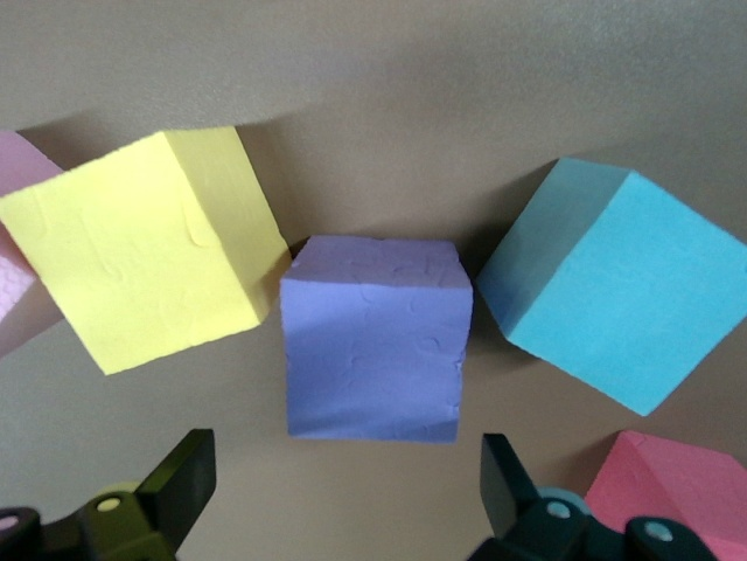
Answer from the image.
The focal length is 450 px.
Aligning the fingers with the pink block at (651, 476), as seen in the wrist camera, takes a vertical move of 1.0 inches down.
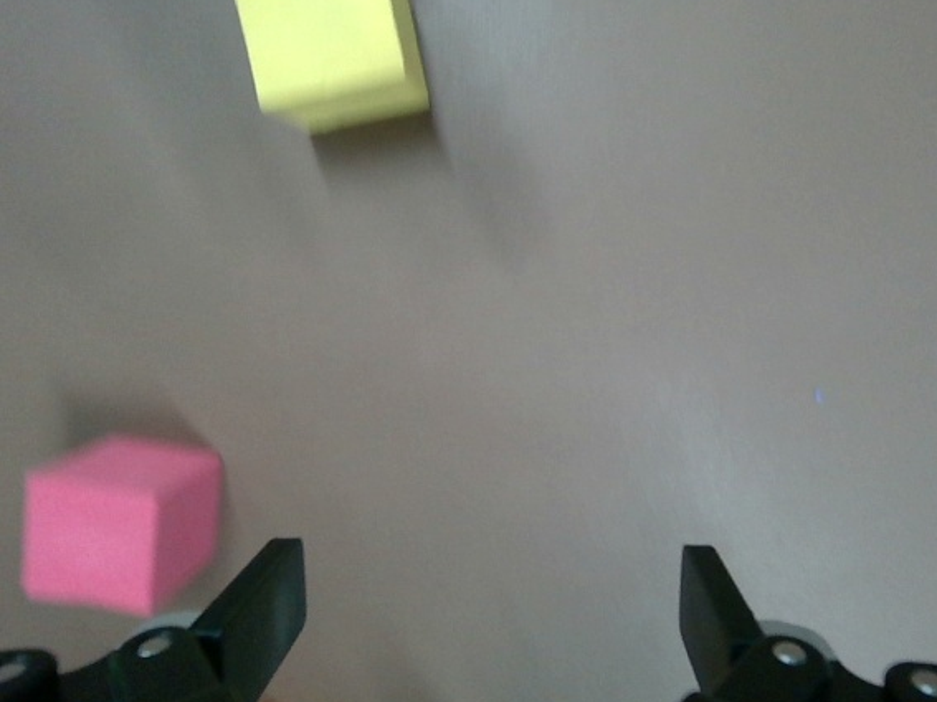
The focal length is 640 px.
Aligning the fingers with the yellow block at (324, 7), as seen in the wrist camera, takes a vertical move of 7.4 inches up.
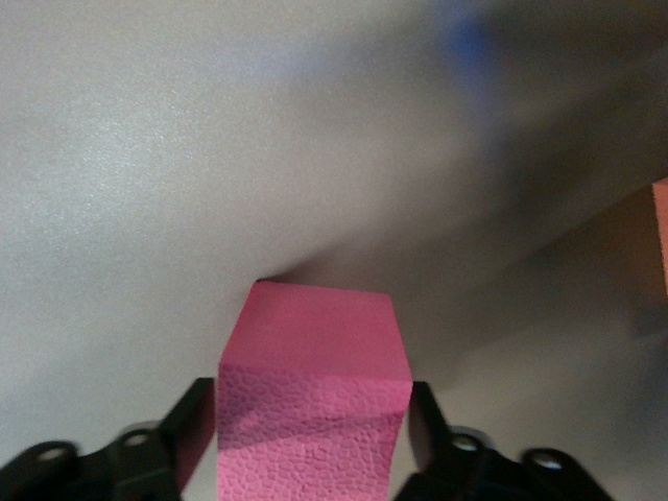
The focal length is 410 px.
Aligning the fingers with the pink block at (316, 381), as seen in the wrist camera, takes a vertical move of 1.1 inches up.
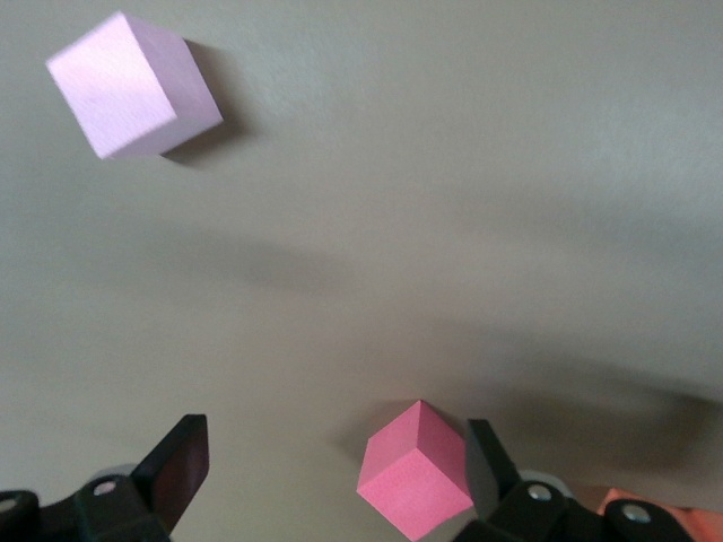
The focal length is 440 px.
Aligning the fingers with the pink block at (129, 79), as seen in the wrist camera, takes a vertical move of 6.5 inches up.
